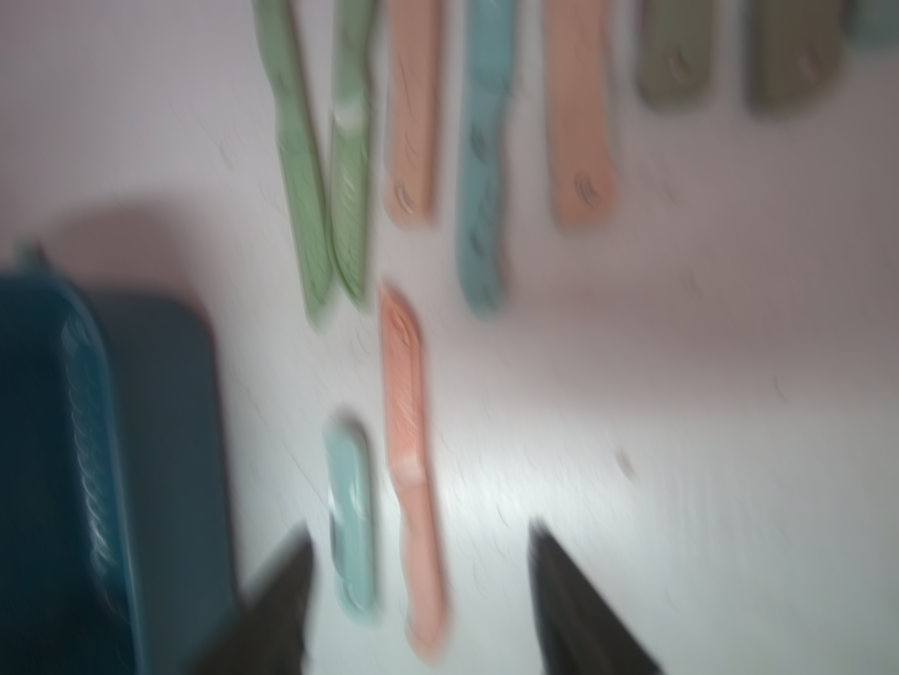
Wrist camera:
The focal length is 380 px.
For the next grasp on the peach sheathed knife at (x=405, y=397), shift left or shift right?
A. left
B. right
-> A
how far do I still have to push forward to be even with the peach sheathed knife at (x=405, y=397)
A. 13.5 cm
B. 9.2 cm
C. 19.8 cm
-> B
